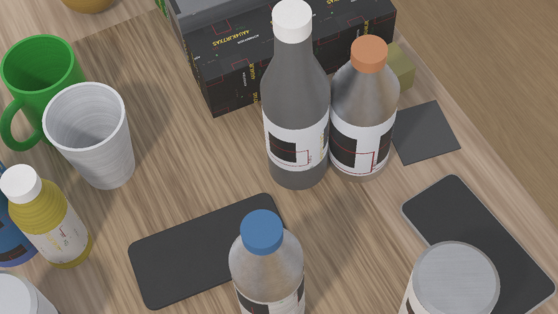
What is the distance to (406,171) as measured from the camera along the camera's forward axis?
0.729 m

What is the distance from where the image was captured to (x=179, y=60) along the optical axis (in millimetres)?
810

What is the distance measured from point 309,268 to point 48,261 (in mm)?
247

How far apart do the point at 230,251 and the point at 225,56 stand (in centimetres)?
24.5

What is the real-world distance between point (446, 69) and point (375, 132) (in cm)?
129.6

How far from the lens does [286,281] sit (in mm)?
535

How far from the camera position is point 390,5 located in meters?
0.748

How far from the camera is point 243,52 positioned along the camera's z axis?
0.726 meters

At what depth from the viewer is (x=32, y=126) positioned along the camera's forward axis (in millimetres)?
739

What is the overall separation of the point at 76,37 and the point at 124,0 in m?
0.073

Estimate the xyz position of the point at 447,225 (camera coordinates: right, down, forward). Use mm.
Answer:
(161, 65, 689)

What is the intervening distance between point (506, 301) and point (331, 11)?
0.334 meters

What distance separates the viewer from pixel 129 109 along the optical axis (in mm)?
780

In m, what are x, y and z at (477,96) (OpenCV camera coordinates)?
(0.505, -0.153, 1.827)

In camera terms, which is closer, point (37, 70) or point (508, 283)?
point (508, 283)

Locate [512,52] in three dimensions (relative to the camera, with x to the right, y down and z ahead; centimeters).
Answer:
(61.5, -27.6, 189.2)

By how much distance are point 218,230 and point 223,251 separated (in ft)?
0.075

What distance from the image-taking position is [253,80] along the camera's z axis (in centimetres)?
74.2

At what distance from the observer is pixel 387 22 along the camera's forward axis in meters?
0.756

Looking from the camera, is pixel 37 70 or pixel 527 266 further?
pixel 37 70
